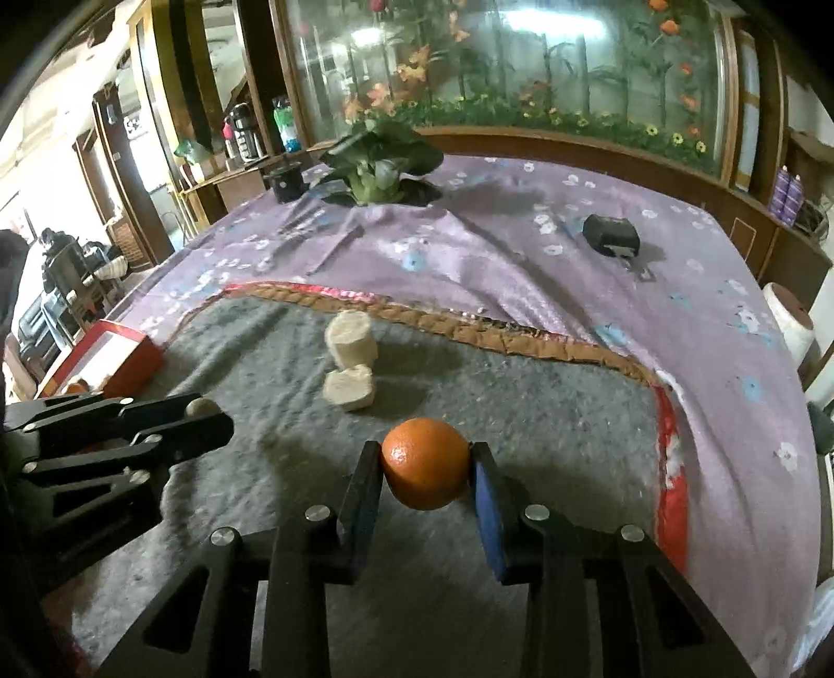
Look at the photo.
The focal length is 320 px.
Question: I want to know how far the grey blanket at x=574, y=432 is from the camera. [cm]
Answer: 14.3 cm.

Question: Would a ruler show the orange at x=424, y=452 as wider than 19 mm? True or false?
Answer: True.

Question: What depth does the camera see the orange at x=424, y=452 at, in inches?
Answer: 4.1 in.

